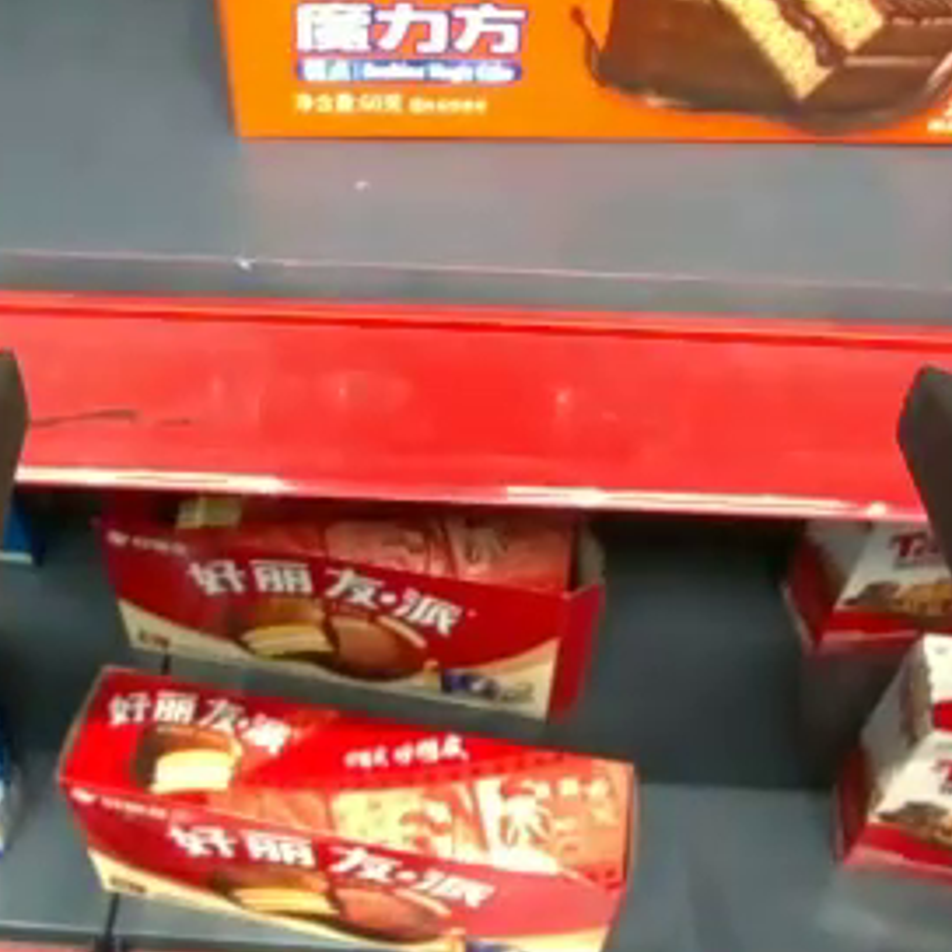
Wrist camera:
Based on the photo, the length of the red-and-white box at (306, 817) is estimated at 9.6 in.
